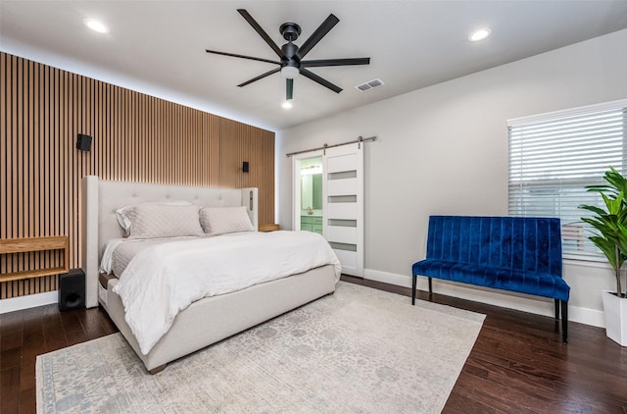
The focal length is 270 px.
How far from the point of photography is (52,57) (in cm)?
293

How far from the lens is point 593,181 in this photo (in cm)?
261

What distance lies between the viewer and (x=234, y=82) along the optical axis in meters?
3.49

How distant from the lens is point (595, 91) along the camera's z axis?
8.50ft

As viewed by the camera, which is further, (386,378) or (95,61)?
(95,61)

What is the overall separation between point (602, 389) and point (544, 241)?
4.50 ft

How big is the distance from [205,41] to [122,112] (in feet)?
5.75

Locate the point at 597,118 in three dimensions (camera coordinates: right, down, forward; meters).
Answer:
(2.76, -0.86, 2.59)

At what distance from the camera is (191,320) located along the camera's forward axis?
1.94 meters

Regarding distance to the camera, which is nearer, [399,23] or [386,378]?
[386,378]

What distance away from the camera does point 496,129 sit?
310cm

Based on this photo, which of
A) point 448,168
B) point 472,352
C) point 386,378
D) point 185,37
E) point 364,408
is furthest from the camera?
point 448,168

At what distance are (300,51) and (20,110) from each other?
3.09m

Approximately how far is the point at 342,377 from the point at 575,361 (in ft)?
5.79

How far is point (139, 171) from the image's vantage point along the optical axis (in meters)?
3.69

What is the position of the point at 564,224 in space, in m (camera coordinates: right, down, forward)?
(2.60, 0.18, 2.75)

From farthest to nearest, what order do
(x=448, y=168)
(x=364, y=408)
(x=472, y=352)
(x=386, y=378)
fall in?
(x=448, y=168) > (x=472, y=352) > (x=386, y=378) > (x=364, y=408)

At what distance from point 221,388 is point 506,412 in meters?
1.64

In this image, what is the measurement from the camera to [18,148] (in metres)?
2.83

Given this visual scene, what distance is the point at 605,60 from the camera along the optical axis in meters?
2.55

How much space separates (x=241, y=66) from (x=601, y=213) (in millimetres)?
3773

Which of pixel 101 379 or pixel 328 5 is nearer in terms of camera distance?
pixel 101 379

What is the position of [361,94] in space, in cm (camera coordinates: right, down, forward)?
(70, -163, 386)
